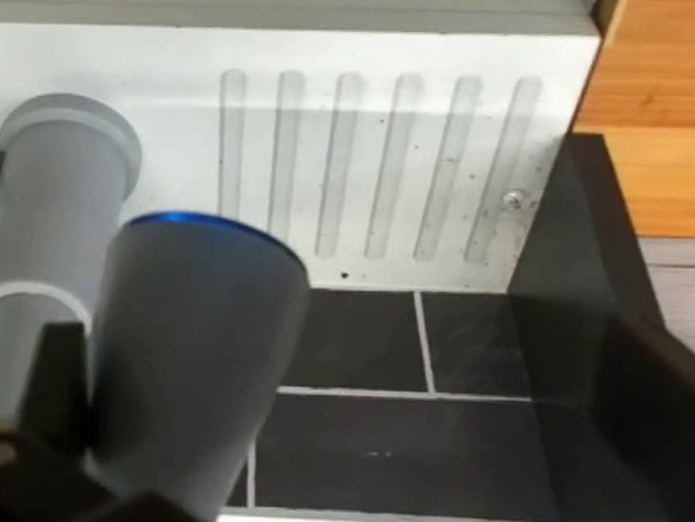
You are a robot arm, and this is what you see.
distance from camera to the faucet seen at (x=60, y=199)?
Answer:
10.6 in.
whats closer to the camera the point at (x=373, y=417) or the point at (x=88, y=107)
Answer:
The point at (x=88, y=107).
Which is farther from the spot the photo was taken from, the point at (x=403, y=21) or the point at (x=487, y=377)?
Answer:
The point at (x=487, y=377).
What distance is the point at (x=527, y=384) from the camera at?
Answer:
13.5 in.
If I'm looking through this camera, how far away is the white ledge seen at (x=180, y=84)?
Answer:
11.2 in.
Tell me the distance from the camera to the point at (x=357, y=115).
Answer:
11.6 in.
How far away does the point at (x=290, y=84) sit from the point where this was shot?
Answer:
11.2 in.
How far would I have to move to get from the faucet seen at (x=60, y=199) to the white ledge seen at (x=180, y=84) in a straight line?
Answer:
2.0 in.
